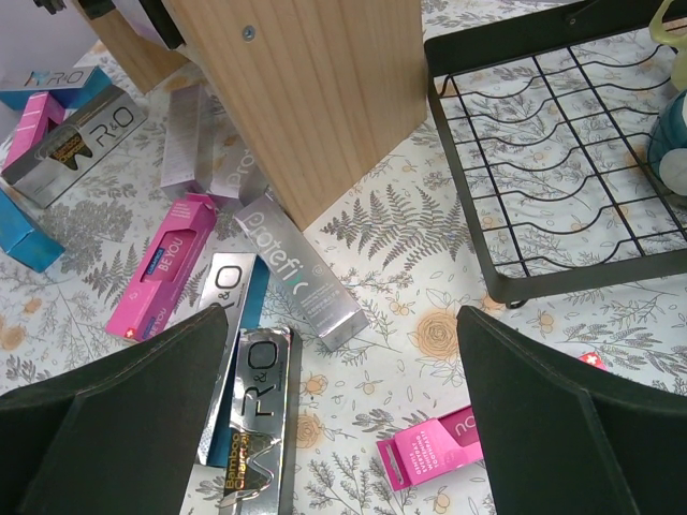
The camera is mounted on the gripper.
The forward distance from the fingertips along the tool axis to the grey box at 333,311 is 0.116m.
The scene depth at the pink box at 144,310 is 0.404m.
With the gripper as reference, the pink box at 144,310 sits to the left.
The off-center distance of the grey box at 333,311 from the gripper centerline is 0.008m left.
